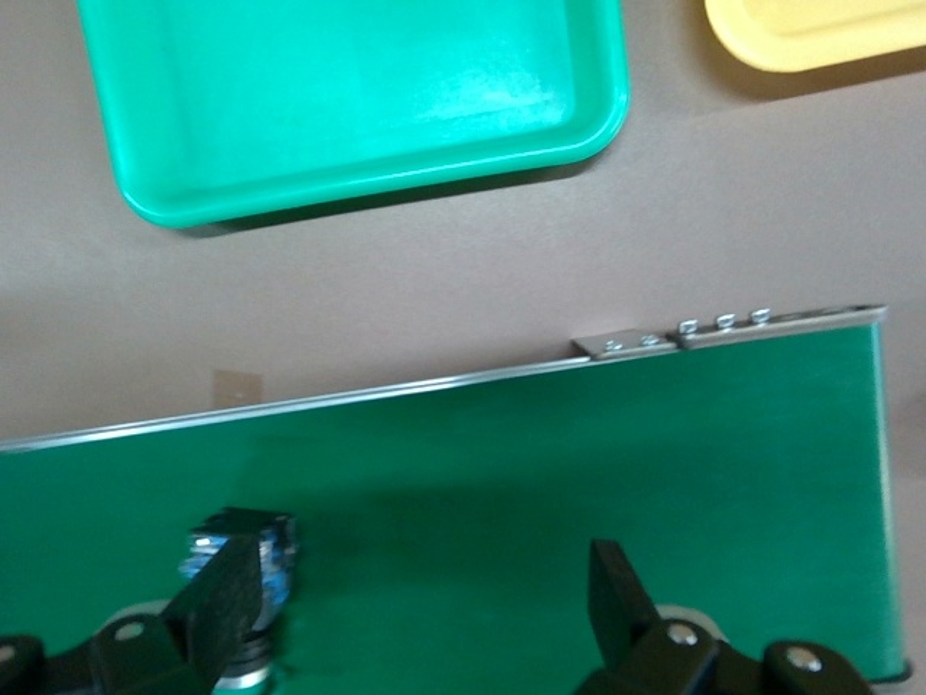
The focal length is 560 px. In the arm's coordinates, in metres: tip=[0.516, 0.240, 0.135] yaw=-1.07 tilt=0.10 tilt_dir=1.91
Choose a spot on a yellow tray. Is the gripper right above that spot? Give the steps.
Yellow tray: pixel (770, 39)
Going straight down, the gripper lands at: (456, 475)
Gap right in the image ≈ 0.135 m
Gap up in the image ≈ 0.184 m
Image right, in the arm's axes = (cos(yaw), sin(yaw)) = (cos(-1.07), sin(-1.07)) = (0.480, -0.877)
Image up, in the arm's axes = (-sin(yaw), cos(yaw)) = (0.877, 0.480)
Move = gap right · image right + gap up · image up = 0.135 · (0.480, -0.877) + 0.184 · (0.877, 0.480) = (0.226, -0.030) m
New position = tip + move = (0.516, 0.240) + (0.226, -0.030) = (0.742, 0.210) m
Length of the move = √(0.226² + (-0.030)²) = 0.228 m
Lined up (within 0.02 m)? 0.228 ≥ 0.02, so no
